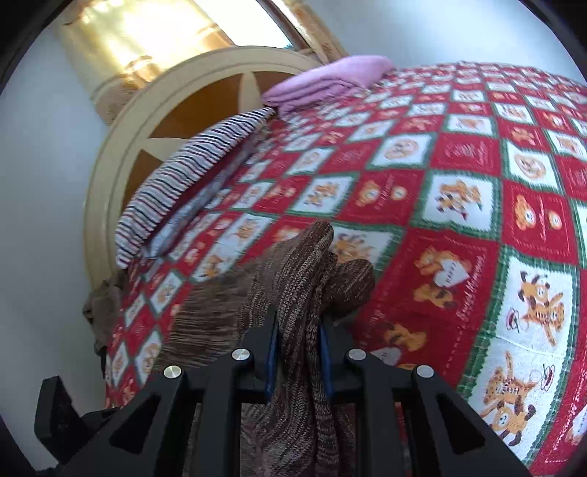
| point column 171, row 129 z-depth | 0.74 m. |
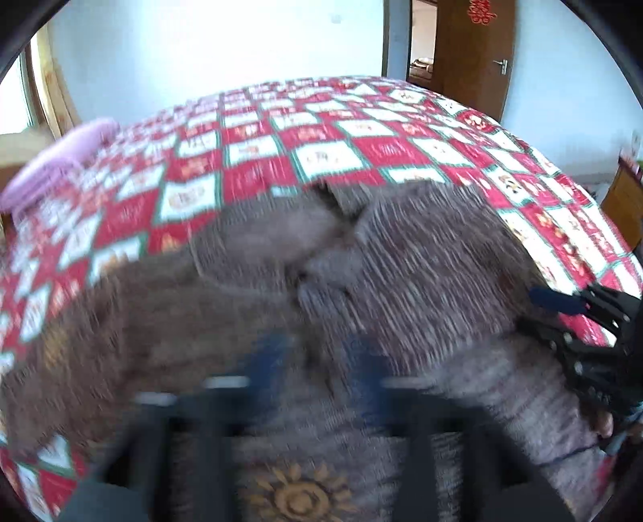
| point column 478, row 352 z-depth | 0.13 m. |
